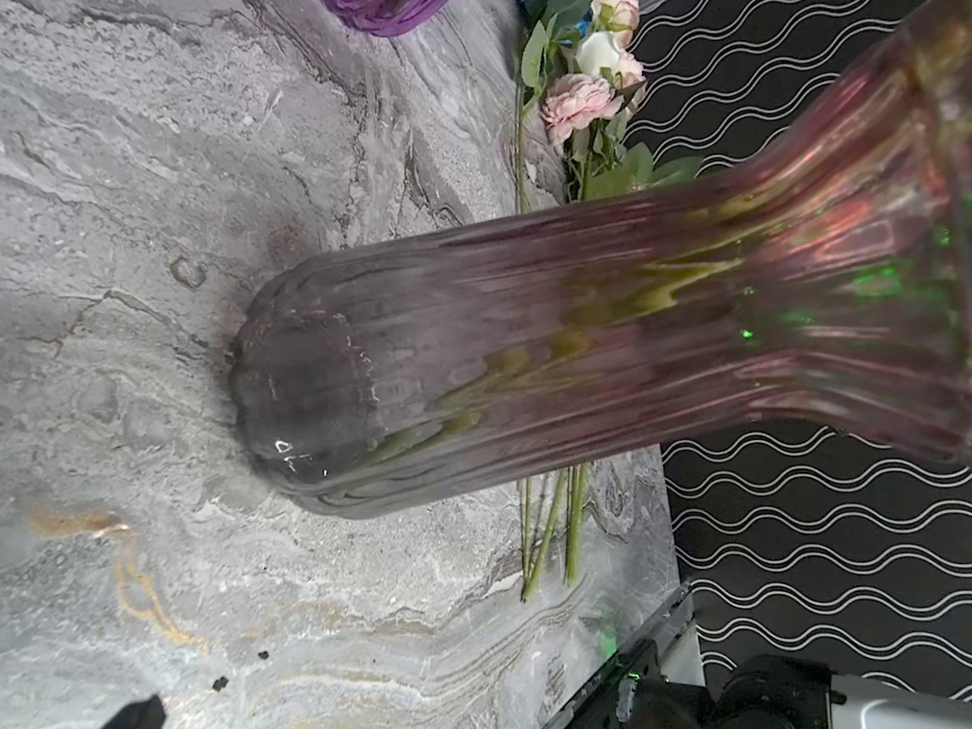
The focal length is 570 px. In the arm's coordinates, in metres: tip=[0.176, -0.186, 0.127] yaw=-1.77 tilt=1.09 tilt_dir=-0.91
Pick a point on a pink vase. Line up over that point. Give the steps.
Pink vase: at (831, 286)
Going straight down, the gripper lands at: (83, 662)
Offset right in the image ≈ 0.049 m
Offset up in the image ≈ 0.074 m
Image right, in the arm's axes = (cos(yaw), sin(yaw)) = (cos(-1.77), sin(-1.77)) = (-0.198, -0.980)
Image up, in the arm's axes = (-sin(yaw), cos(yaw)) = (0.980, -0.198)
Move = offset right × image right + offset up × image up = 0.049 × (-0.198, -0.980) + 0.074 × (0.980, -0.198) = (0.063, -0.063) m
Target = tip + move = (0.176, -0.186) + (0.063, -0.063) = (0.239, -0.249) m
Distance to move = √(0.063² + (-0.063)²) = 0.089 m
Lined up to begin with (within 0.02 m)? 0.089 ≥ 0.02, so no
